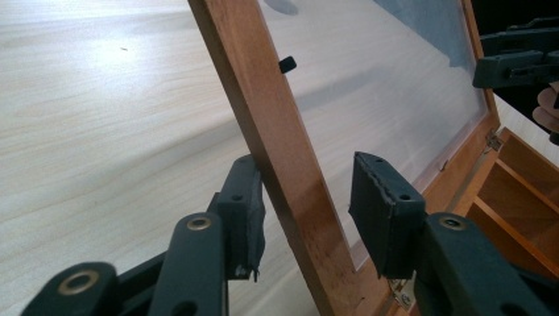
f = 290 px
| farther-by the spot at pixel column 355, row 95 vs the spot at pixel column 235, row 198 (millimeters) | 59 |
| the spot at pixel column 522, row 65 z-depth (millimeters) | 209 |
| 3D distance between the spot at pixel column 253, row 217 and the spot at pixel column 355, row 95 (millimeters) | 85 |
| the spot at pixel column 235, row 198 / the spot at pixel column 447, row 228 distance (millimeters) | 51 |
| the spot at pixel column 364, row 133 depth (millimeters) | 132 |
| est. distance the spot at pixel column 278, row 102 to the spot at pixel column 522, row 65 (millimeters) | 222 |
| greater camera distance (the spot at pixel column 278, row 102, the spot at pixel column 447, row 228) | spot at pixel column 278, row 102 |
